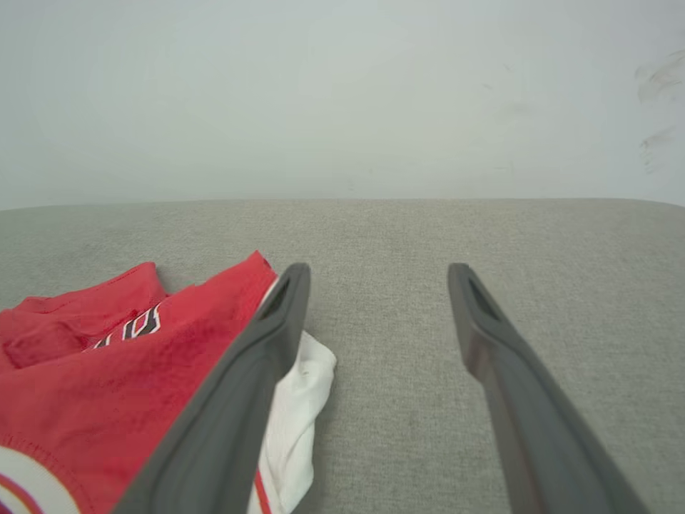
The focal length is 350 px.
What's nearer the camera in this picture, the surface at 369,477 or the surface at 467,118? the surface at 369,477
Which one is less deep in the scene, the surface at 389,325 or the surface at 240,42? the surface at 389,325
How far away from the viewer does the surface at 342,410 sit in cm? about 20.8 centimeters
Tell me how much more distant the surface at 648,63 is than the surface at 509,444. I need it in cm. about 35.2 centimeters
